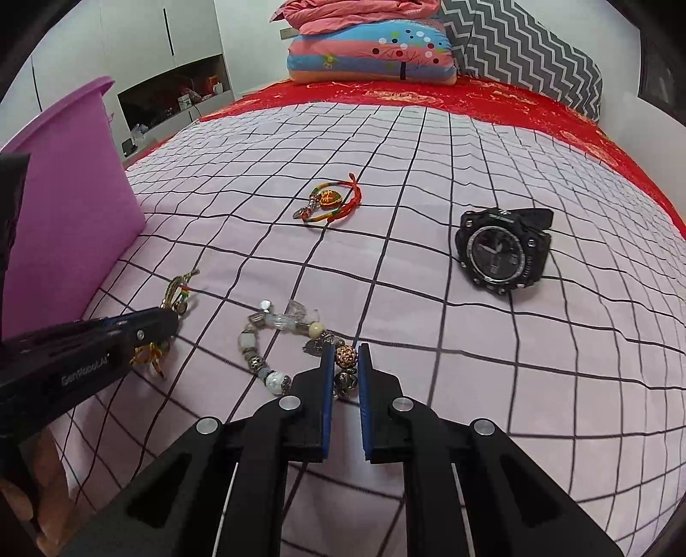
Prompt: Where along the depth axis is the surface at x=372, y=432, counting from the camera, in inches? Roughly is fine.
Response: It's 3 inches away.

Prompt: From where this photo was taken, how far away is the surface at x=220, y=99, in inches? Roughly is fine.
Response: Somewhere near 61 inches.

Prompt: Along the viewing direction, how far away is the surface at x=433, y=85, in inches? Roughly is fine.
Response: Roughly 27 inches.

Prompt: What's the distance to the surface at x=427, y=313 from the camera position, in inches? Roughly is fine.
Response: Maybe 6 inches.

